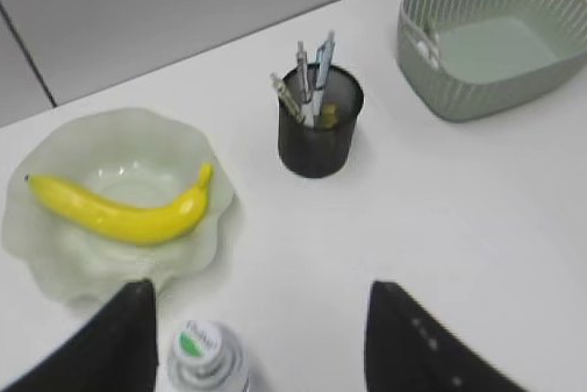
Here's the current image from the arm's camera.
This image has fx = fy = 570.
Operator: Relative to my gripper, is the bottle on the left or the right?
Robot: Left
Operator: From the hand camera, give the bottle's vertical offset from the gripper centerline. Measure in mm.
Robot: Down by 177 millimeters
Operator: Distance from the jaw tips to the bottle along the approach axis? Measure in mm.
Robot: 199 millimeters
